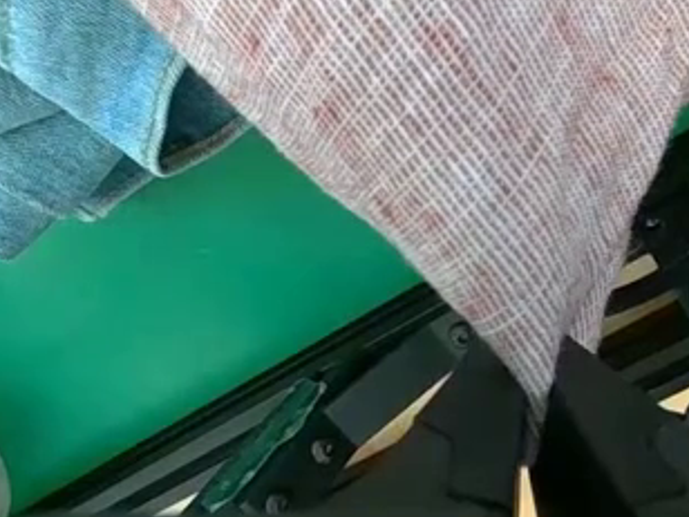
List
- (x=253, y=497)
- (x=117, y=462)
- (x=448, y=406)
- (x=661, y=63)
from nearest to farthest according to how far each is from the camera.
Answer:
1. (x=448, y=406)
2. (x=661, y=63)
3. (x=253, y=497)
4. (x=117, y=462)

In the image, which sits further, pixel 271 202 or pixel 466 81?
pixel 271 202

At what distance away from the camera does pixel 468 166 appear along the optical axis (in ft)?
0.264

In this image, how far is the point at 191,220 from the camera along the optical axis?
0.784 feet

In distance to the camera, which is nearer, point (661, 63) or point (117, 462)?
point (661, 63)

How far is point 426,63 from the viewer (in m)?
0.078

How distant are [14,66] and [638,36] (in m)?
0.127

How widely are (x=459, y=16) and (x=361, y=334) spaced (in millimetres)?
173

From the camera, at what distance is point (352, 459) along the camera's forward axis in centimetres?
23.9

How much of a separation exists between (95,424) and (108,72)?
0.173m

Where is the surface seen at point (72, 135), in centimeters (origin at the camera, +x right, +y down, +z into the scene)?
(-6.4, -3.0, 18.5)

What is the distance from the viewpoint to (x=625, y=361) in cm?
23.4

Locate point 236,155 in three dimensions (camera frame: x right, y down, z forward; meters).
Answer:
(-0.031, -0.031, 0.225)

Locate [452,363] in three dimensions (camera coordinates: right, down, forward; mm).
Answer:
(33, 32, 221)

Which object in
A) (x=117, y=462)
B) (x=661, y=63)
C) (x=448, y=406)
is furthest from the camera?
(x=117, y=462)

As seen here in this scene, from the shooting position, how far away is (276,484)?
8.60 inches

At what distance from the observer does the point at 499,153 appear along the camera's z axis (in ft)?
0.264

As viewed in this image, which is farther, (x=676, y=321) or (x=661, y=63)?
(x=676, y=321)

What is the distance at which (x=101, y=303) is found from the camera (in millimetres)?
261

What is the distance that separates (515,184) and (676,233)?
0.136 m

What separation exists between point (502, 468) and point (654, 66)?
63mm

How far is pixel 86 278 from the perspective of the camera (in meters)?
0.257

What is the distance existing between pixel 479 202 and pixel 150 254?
7.23 inches
